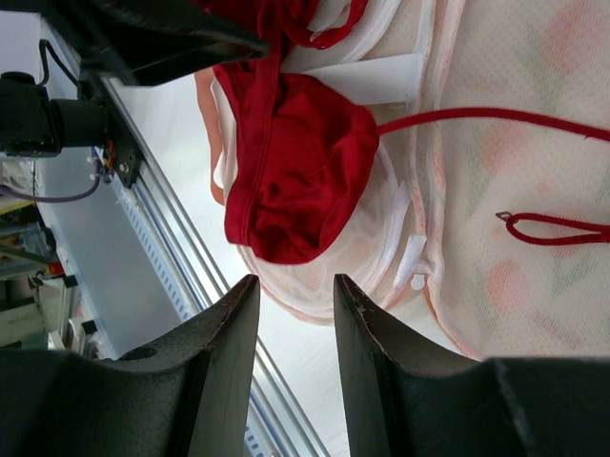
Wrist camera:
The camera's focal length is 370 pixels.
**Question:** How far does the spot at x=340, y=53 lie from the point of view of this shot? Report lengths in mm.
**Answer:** 217

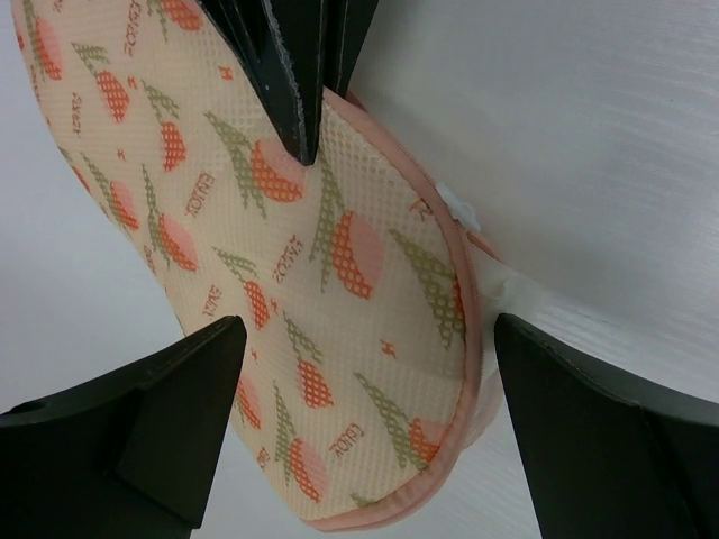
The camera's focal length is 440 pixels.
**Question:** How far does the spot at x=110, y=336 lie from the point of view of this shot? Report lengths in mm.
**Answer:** 344

